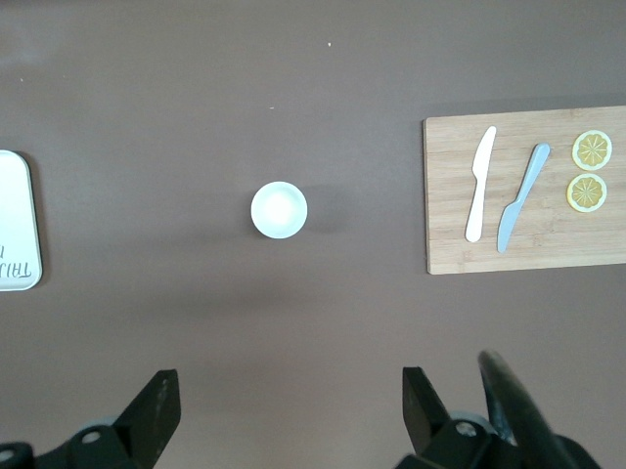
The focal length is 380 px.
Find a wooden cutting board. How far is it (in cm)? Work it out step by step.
Position in the image: (553, 234)
Opposite edges: (522, 112), (531, 267)
Size in the image = sqrt((531 - 522)^2 + (267 - 112)^2) = 155 px
Physical size: about 23.5 cm
Depth = focal length * physical size / size in the image = 380 * 23.5 / 155 = 57.6 cm
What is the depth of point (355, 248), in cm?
59.5
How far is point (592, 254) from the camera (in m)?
0.58
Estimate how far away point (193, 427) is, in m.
0.63
